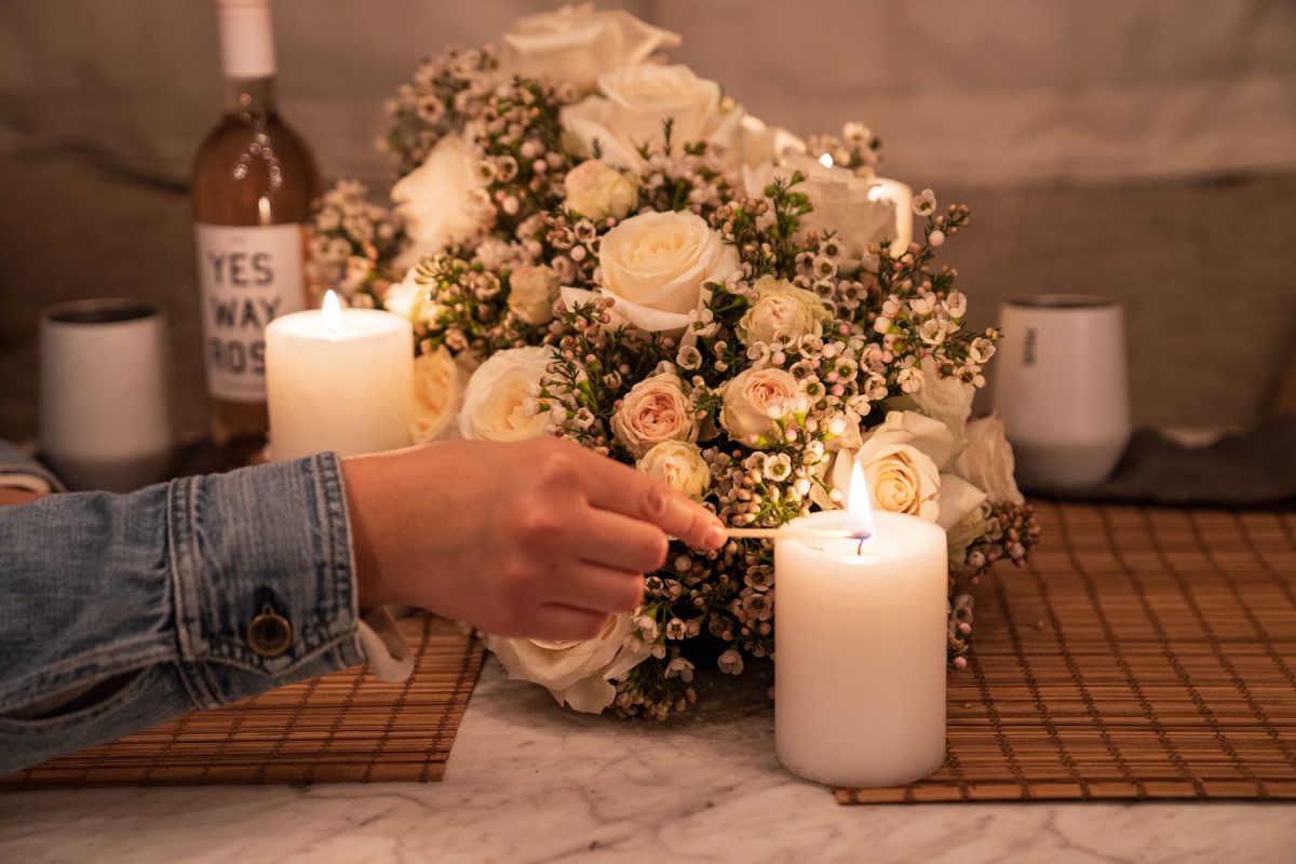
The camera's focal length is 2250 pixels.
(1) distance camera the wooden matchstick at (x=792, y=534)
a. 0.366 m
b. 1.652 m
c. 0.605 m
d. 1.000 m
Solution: d. 1.000 m
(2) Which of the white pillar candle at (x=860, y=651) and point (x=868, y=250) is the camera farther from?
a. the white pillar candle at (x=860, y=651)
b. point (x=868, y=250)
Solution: b. point (x=868, y=250)
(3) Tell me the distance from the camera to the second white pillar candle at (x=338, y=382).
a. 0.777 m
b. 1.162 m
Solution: b. 1.162 m
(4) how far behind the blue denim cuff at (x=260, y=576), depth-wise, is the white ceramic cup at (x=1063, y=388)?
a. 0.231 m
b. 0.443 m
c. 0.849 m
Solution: b. 0.443 m
